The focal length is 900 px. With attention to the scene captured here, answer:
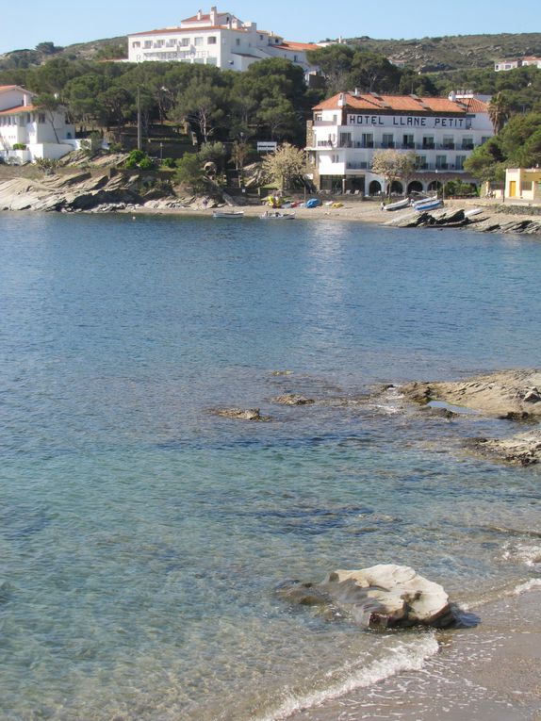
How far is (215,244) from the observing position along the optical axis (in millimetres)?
70250

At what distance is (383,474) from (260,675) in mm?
7064

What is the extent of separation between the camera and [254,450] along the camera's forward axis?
18281 millimetres

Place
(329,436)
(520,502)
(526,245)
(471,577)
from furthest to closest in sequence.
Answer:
(526,245) > (329,436) > (520,502) > (471,577)

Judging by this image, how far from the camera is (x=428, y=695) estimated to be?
9.63m

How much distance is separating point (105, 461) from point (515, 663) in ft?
31.9

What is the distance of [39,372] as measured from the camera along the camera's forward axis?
83.3ft

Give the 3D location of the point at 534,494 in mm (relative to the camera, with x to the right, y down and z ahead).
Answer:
(4617, 2337, 15750)

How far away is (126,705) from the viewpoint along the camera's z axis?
9.73 metres

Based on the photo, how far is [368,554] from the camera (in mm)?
13352

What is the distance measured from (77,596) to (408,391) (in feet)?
40.9

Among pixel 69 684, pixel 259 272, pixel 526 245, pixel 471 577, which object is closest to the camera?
pixel 69 684

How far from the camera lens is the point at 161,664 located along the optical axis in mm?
10523

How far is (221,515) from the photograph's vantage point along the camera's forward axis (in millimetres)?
14922

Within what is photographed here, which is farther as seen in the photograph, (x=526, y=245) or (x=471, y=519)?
(x=526, y=245)

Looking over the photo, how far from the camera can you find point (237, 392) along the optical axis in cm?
2311

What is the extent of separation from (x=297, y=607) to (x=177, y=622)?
1569 millimetres

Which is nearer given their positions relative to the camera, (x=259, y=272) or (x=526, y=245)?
(x=259, y=272)

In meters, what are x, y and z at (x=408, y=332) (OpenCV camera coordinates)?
(4.91, -1.01, 32.09)

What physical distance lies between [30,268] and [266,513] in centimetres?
4269

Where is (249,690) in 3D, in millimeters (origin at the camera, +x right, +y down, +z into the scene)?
(-234, 3646, 9969)

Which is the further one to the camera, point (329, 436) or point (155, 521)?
point (329, 436)

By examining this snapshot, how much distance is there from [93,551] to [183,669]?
3522 millimetres
